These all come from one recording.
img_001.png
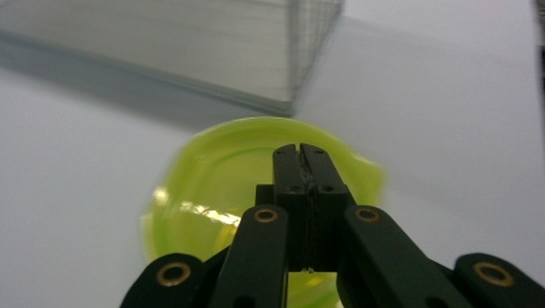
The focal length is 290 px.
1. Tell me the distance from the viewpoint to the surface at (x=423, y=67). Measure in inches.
10.4
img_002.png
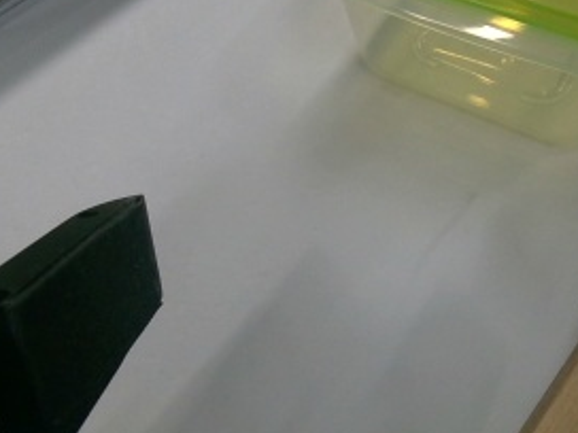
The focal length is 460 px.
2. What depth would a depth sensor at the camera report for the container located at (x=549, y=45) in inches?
6.0
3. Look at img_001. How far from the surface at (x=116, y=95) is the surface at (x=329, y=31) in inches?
8.7
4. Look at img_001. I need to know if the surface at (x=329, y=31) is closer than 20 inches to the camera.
Yes
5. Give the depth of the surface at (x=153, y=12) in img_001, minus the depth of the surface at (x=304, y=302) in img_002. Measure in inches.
7.3
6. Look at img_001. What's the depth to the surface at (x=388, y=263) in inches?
2.2
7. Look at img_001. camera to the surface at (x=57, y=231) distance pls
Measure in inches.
7.9
